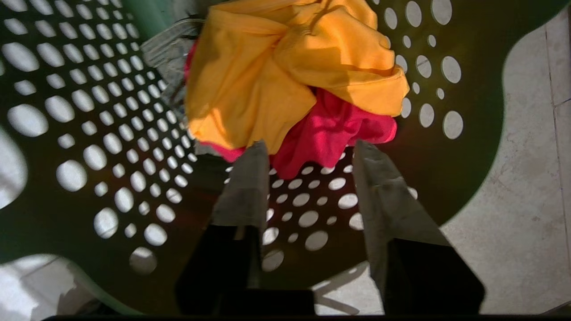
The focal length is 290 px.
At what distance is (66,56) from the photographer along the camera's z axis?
235mm

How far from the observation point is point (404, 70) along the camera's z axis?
0.826 ft

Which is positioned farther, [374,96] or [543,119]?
[543,119]

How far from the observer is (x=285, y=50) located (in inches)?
9.86

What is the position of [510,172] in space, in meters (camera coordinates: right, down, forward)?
(0.487, 0.028, 0.616)

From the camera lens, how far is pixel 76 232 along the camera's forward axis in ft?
0.63

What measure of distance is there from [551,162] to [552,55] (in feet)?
0.78

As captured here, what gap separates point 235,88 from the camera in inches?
10.61

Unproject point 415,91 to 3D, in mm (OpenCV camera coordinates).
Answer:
(112, -59, 248)

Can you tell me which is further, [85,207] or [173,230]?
[173,230]

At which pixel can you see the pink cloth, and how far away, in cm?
[330, 133], 28.6 cm

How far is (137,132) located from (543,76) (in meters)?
0.71

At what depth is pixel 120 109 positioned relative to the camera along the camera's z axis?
0.28 metres

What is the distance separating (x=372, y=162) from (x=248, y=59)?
0.18m

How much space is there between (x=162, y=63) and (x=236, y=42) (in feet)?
0.54

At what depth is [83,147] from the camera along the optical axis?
22.1 cm

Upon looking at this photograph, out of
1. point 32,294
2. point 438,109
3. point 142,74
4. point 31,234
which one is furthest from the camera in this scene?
point 32,294

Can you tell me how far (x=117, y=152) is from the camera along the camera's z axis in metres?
0.26
